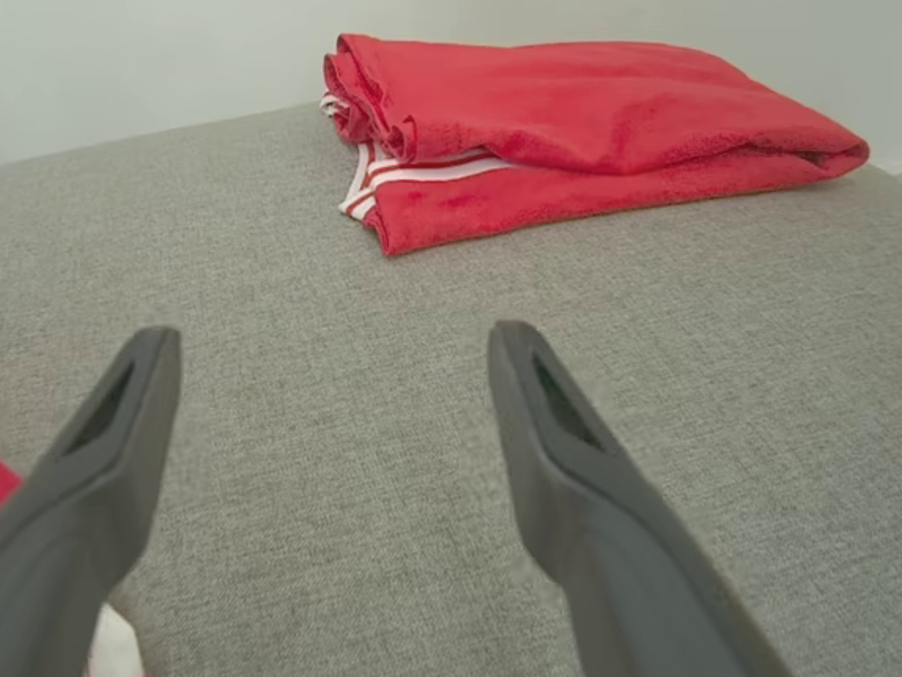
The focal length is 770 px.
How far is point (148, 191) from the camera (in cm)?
36.2
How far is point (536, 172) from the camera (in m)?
0.306
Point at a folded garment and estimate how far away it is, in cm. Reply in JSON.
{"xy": [583, 117], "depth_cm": 32.5}
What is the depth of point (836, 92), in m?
0.744
